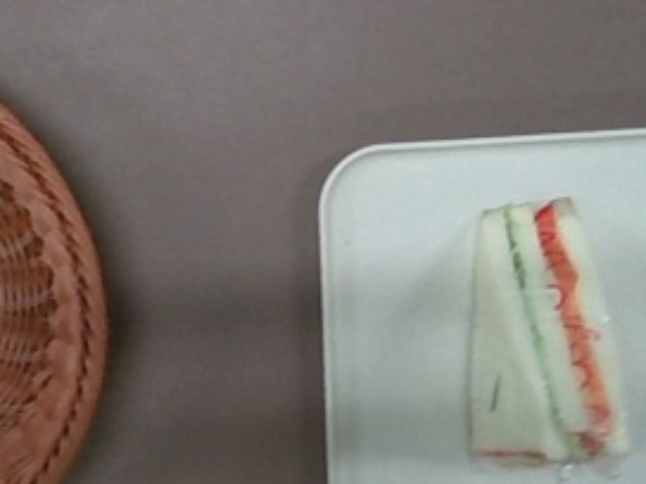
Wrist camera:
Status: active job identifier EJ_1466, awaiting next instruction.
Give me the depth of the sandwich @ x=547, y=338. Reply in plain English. The estimated depth of the sandwich @ x=547, y=338 from the camera is 467 millimetres.
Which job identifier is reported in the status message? EJ_1466
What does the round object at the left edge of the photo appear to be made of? Woven wicker or a similar material
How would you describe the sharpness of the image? Somewhat soft and slightly blurry
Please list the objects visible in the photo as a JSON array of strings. ["wicker basket", "white tray", "wrapped sandwich"]
